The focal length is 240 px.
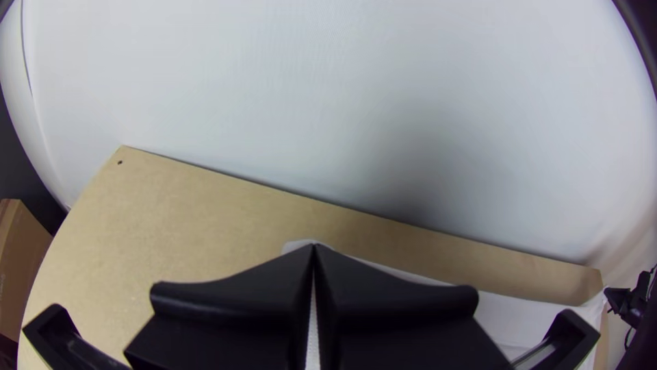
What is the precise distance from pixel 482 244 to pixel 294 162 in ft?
0.814

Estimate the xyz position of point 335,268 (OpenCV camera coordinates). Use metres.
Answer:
(0.007, 0.024, 0.068)

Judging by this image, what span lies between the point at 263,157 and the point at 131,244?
0.152 metres

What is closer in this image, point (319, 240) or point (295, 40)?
point (295, 40)

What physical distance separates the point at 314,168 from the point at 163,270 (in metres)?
0.164

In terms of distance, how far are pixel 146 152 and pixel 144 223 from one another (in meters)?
0.105

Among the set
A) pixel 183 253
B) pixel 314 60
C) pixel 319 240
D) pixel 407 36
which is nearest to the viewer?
pixel 407 36

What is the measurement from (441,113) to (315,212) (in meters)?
0.142

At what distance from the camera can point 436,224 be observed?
0.849ft

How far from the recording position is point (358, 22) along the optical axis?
12.3 centimetres

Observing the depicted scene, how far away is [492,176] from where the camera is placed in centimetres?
19.6

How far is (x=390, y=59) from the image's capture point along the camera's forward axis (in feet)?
0.454

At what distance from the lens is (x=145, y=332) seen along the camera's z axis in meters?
0.031

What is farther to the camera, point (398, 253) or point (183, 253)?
point (398, 253)

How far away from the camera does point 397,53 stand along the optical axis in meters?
0.134

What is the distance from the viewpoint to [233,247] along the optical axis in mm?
183

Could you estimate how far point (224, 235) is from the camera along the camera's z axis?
188 mm

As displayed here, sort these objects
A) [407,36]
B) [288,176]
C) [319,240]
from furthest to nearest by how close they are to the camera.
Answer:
[288,176]
[319,240]
[407,36]

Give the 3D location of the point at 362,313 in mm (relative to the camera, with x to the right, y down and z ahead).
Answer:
(8, 22, 36)

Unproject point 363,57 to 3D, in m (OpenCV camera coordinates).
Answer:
(0.034, -0.088, 0.141)

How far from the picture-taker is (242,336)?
3.7cm

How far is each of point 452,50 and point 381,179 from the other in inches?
5.41

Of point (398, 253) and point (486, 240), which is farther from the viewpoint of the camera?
point (486, 240)
